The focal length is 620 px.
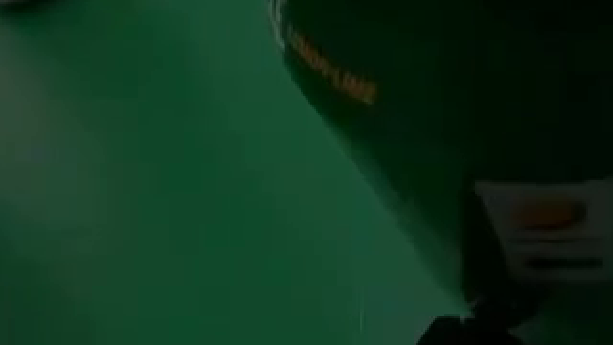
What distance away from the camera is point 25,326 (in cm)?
22.2

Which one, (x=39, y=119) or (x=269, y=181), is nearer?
(x=269, y=181)

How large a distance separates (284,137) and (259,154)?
11 mm

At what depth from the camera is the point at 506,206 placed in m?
0.071

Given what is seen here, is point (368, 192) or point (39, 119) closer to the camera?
point (368, 192)

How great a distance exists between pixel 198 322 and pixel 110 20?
0.195 m

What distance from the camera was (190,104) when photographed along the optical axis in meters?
0.264

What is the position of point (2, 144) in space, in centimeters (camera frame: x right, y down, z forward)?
(-13.4, -1.1, 29.9)

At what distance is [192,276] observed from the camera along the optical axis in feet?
0.675

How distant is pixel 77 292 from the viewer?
0.222 m

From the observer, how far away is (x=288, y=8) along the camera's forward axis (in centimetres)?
7.2

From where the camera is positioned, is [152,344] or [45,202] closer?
[152,344]

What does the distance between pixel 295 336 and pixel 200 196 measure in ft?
0.238

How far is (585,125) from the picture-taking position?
0.060 m

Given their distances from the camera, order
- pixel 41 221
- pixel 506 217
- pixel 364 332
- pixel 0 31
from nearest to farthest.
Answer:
pixel 506 217, pixel 364 332, pixel 41 221, pixel 0 31

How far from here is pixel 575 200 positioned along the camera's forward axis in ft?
0.220

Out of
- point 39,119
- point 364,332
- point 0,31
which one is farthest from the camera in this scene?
point 0,31

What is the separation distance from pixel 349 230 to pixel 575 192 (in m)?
0.128

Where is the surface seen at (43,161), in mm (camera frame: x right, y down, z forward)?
(-109, -3, 279)

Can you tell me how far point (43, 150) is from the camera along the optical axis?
0.284m

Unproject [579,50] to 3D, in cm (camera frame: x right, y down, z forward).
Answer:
(2.5, -1.1, 5.5)

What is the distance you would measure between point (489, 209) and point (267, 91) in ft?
0.606
